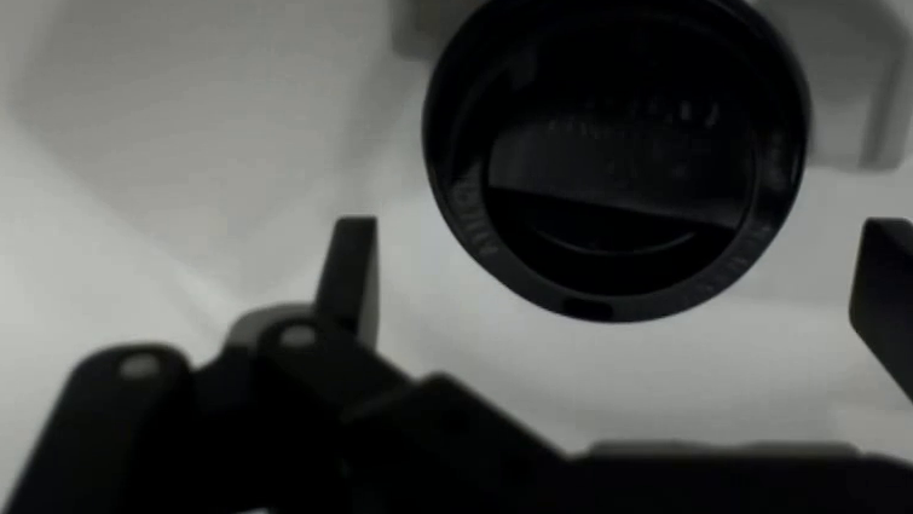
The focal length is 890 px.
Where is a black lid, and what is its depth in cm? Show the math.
Pixel: (619, 110)
Edge pixels: (473, 14), (759, 256)
Size in pixels = √((759 - 473)² + (256 - 14)²) = 375 px
True size ≈ 7.5 cm
Depth = focal length · true size / size in pixels = 890 · 7.5 / 375 = 17.8 cm
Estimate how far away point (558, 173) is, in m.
0.173
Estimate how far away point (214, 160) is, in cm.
19.9
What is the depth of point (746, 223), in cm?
17.4
